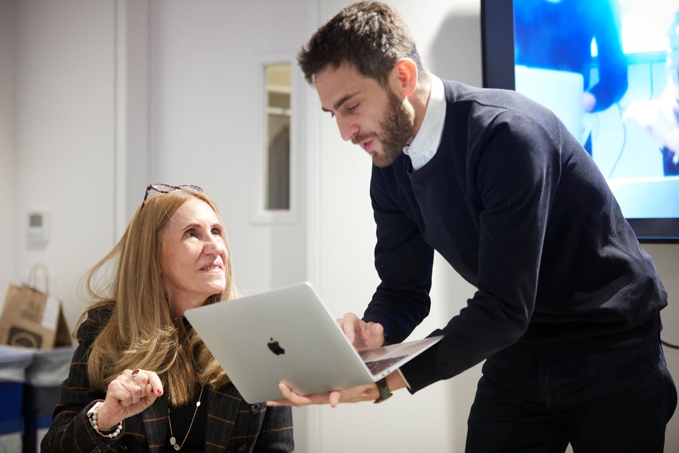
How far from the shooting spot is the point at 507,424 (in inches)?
50.5

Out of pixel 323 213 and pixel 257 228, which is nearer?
pixel 323 213

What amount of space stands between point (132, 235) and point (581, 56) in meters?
1.40

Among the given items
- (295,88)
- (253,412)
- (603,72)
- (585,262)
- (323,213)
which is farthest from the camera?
(295,88)

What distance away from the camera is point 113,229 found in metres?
2.90

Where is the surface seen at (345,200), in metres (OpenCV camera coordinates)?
(0.02, -0.10, 2.23)

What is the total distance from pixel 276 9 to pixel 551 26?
137cm

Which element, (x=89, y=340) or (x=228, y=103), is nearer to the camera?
(x=89, y=340)

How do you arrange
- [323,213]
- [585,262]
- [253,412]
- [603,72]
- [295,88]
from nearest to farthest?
[585,262]
[253,412]
[603,72]
[323,213]
[295,88]

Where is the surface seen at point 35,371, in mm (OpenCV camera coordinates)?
(-1355, 645, 2660)

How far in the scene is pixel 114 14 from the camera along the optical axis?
2.88 m

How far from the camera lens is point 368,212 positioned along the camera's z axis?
2.20 m

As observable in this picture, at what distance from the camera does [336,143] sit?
2.24 meters

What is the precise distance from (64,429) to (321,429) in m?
1.11

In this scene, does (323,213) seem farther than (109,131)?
No

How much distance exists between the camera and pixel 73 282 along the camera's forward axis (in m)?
3.03

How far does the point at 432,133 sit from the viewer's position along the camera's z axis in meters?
1.16

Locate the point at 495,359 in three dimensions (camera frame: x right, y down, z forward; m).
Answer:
(0.35, 0.29, 1.32)

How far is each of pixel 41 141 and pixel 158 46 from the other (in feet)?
2.77

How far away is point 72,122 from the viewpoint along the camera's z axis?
3053 mm

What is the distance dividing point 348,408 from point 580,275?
1.31 m

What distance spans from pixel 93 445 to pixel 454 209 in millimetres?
899

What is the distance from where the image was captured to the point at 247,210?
2787mm
